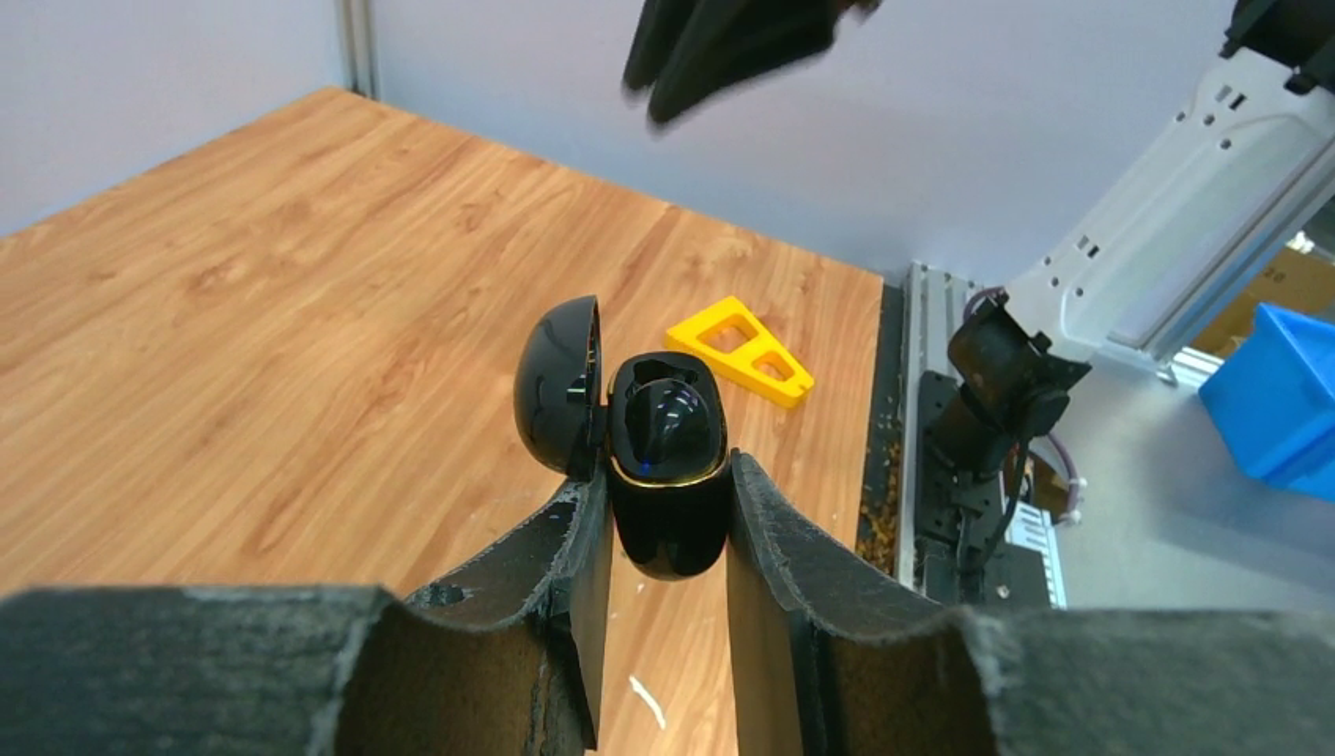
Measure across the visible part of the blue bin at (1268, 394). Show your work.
True span ≈ 17.6 cm
Edges: (1267, 304), (1267, 481)
Apparent span = 481 - 304 = 177 px
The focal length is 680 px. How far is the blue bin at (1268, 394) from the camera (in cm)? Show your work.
Depth = focal length × true span / apparent span = 680 × 17.6 / 177 = 67.6 cm
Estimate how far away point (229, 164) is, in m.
0.66
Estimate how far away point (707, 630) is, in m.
0.43
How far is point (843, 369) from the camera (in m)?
0.65
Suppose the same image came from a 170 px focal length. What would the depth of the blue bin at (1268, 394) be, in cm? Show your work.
Depth = focal length × true span / apparent span = 170 × 17.6 / 177 = 16.9 cm
